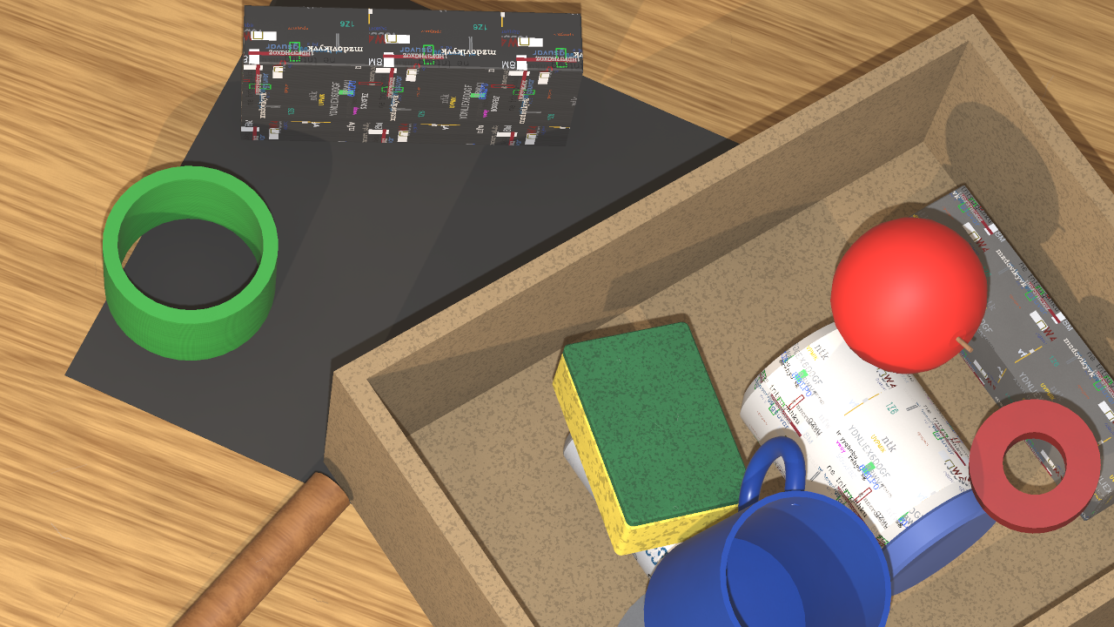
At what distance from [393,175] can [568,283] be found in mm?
165

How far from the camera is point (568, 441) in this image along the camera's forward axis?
5.624ft

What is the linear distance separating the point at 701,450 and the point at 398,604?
184 millimetres

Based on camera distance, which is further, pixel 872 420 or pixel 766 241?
pixel 766 241

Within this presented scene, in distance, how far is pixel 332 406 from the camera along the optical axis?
1.67 meters

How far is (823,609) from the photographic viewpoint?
1.64m

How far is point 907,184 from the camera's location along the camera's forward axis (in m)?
1.84

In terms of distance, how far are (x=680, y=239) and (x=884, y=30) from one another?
22.4 cm

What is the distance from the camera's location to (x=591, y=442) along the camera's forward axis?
166.2 cm

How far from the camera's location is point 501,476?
1.75 meters

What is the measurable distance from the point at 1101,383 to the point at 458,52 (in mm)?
384

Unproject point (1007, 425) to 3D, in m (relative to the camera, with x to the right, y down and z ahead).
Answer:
(0.227, 0.056, 1.671)

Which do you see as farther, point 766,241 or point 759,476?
point 766,241

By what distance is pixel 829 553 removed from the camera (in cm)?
161.8

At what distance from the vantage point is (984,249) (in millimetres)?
1789

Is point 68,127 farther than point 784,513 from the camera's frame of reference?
Yes

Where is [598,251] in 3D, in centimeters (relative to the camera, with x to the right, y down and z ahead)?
(2.1, -3.2, 168.0)
